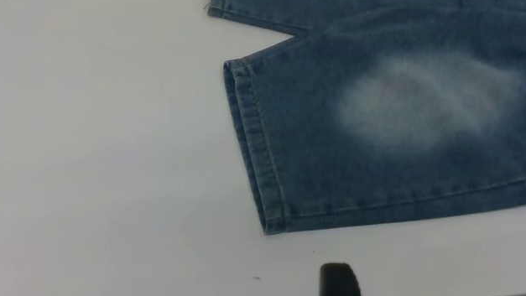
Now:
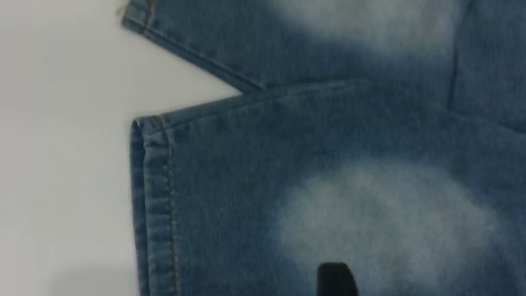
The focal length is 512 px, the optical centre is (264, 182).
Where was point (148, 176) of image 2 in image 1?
[239, 95]
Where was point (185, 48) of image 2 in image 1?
[251, 20]
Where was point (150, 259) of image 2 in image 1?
[249, 145]
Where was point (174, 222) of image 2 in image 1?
[262, 121]
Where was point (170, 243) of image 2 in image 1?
[262, 134]
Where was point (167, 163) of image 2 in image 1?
[251, 87]
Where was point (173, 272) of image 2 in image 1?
[267, 152]
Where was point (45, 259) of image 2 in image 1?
[184, 152]
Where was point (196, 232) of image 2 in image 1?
[277, 123]
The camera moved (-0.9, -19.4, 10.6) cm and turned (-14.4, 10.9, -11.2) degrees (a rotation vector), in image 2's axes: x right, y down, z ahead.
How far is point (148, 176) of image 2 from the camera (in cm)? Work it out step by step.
Same point in image 1: (239, 95)
Lens distortion: small
With the camera's turn undone = (239, 95) rotated by (14.4, -10.9, 11.2) degrees = (166, -64)
Disparity in y = -64 − 176 = -240 px
Pixels from centre = -64 − 182 = -246 px
Depth = (focal length × move down − pixels from centre × move ahead) / disparity = (512 × (-19.4) − (-246) × 10.6) / (-240) = (-9932.8 − (-2607.6)) / (-240) = -7325.2 / (-240) = 30.5 cm
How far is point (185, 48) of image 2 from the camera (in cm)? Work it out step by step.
Same point in image 1: (251, 20)
Lens distortion: small
With the camera's turn undone = (251, 20) rotated by (14.4, -10.9, 11.2) degrees = (195, -151)
Disparity in y = -151 − 48 = -199 px
Pixels from centre = -151 − 182 = -333 px
Depth = (focal length × move down − pixels from centre × move ahead) / disparity = (512 × (-19.4) − (-333) × 10.6) / (-199) = (-9932.8 − (-3529.8)) / (-199) = -6403 / (-199) = 32.2 cm
